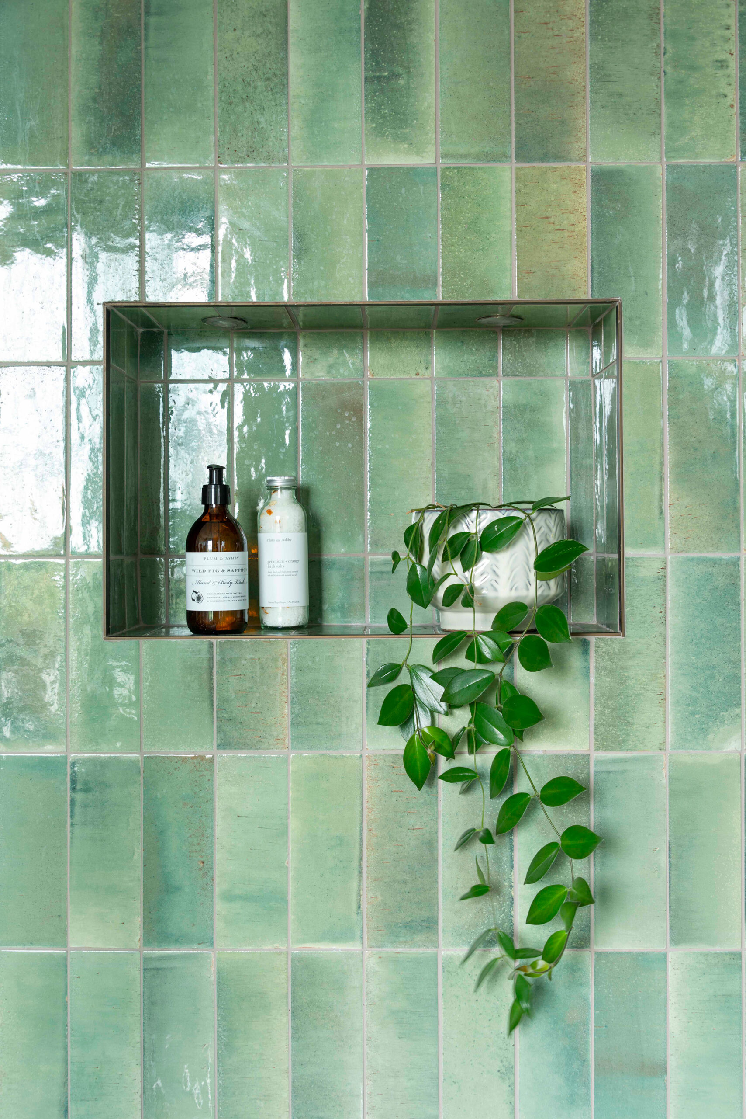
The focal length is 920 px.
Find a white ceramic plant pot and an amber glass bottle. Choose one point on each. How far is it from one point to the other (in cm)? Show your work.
White ceramic plant pot: at (498, 568), depth ≈ 94.3 cm
Amber glass bottle: at (216, 564), depth ≈ 97.8 cm
Difference in the image plane ≈ 29.6 cm
Depth difference = 97.8 - 94.3 = 3.5 cm
Straight-line distance = √(difference in the image plane² + depth difference²) = √(29.6² + 3.5²) = 29.8 cm
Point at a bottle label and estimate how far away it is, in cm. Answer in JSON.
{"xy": [283, 568], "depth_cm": 99.9}
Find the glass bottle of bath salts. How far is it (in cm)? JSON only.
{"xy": [283, 557], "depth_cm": 99.9}
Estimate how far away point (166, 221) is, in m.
0.968
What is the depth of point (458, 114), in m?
0.966
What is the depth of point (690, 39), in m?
0.966
